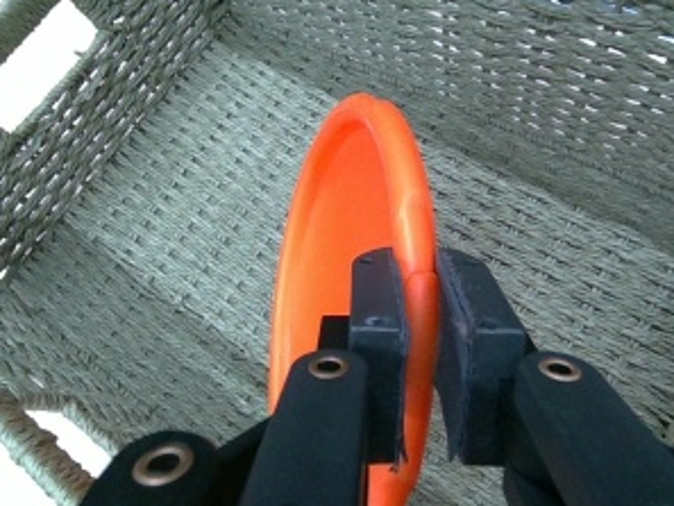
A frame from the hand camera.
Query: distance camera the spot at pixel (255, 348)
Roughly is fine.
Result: Approximately 0.29 metres.
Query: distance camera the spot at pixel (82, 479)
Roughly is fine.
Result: Approximately 0.17 metres.
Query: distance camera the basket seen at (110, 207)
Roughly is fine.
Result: Approximately 0.34 metres.
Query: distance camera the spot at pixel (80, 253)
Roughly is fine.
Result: Approximately 0.34 metres.
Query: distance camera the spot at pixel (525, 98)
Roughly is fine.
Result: Approximately 0.26 metres.
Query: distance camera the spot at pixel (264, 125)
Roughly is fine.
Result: Approximately 0.34 metres.
